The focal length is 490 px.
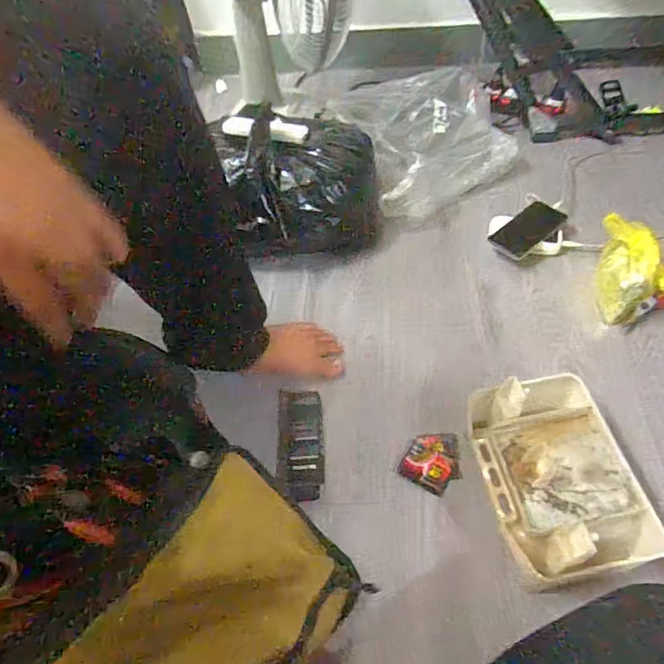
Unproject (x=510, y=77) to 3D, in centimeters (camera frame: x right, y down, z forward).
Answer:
(44.6, -63.3, 122.9)

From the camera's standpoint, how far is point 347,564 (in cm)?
54.0

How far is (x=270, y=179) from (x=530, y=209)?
0.497 m

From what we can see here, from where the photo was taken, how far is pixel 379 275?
87.7 centimetres

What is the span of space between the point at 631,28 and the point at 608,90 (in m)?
0.125

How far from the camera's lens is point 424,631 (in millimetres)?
554

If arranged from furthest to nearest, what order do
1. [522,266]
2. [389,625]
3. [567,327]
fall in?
[522,266] → [567,327] → [389,625]

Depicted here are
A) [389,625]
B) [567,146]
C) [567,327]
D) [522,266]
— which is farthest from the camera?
[567,146]

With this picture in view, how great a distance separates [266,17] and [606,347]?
3.151 ft

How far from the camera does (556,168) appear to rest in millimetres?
1106

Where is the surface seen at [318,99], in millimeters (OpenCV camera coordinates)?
(-29, -545, 1181)

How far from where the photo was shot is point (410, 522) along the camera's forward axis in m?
0.632

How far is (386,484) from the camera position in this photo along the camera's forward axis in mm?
664

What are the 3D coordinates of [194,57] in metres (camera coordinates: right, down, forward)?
(-0.378, -0.755, 1.415)

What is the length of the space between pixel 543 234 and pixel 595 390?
0.337m

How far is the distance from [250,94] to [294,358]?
74.9 cm

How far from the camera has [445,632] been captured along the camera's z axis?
55.1 cm

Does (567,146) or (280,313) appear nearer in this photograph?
(280,313)

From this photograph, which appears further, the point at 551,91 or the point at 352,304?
the point at 551,91

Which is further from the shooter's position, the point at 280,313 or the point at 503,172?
the point at 503,172

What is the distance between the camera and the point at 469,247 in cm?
92.6

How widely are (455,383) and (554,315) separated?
23.3 centimetres

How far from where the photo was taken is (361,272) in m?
0.884
